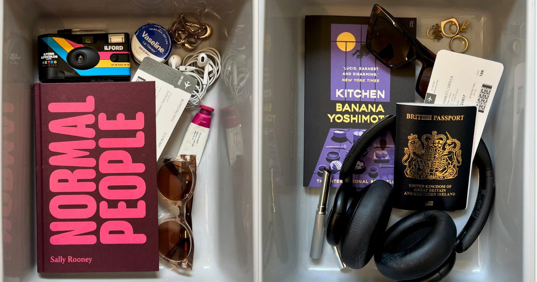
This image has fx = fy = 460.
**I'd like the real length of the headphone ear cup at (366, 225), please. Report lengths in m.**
0.099

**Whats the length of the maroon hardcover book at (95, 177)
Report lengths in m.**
0.220

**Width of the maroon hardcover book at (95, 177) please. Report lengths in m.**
0.138

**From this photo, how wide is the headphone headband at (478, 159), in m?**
0.177

